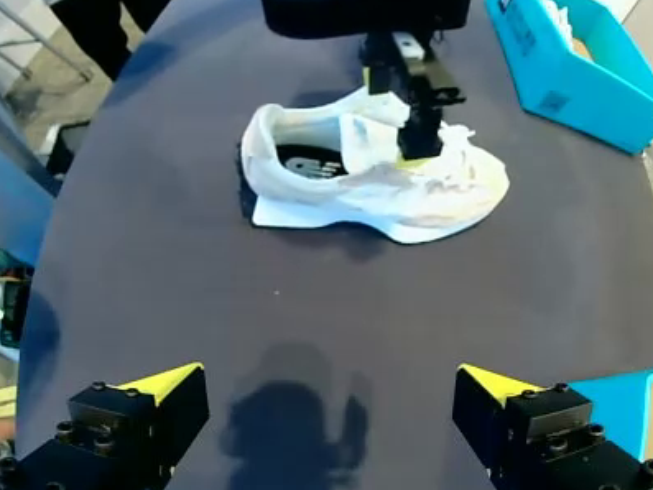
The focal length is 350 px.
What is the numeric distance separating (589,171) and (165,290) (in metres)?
0.62

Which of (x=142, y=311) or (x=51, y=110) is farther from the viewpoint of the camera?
(x=51, y=110)

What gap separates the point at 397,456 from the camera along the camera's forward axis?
0.29 metres

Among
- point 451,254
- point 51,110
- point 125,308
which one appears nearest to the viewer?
point 125,308

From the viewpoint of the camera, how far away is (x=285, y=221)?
13.61 inches

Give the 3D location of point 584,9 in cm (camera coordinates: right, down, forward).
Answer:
(59.8, -55.2, 49.1)

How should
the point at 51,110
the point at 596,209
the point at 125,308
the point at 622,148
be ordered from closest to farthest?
the point at 125,308
the point at 596,209
the point at 622,148
the point at 51,110

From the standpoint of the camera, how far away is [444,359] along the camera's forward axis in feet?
1.07

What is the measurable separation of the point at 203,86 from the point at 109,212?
0.21 m

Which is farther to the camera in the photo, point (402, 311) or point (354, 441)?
point (402, 311)

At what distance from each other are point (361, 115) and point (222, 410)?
30.7cm

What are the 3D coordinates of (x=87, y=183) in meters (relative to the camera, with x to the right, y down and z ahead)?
(-0.306, -0.079, 0.363)

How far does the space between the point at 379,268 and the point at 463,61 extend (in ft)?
1.29

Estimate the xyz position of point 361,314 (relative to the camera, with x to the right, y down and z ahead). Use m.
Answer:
(0.034, 0.069, 0.337)

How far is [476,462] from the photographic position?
0.29m

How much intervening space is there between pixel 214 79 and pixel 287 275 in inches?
11.79

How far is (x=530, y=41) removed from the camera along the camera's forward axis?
41.8 centimetres

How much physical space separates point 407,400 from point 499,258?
0.630ft

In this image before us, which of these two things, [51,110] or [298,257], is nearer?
[298,257]

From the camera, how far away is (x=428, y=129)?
0.661 feet

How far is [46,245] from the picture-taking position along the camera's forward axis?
331mm

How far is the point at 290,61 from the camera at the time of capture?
1.474ft

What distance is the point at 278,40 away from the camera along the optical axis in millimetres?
467
